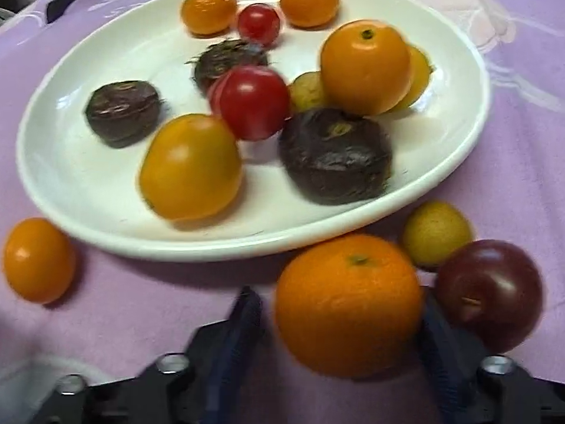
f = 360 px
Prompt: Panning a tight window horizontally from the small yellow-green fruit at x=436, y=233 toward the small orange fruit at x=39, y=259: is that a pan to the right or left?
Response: left

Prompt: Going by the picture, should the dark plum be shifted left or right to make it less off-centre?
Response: left

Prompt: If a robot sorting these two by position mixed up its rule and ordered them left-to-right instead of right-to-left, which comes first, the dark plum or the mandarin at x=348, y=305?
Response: the mandarin

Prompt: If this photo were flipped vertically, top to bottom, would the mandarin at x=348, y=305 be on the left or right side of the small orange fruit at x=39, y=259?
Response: right

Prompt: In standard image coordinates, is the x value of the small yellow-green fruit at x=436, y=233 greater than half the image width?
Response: yes

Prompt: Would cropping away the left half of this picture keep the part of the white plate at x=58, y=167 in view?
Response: no

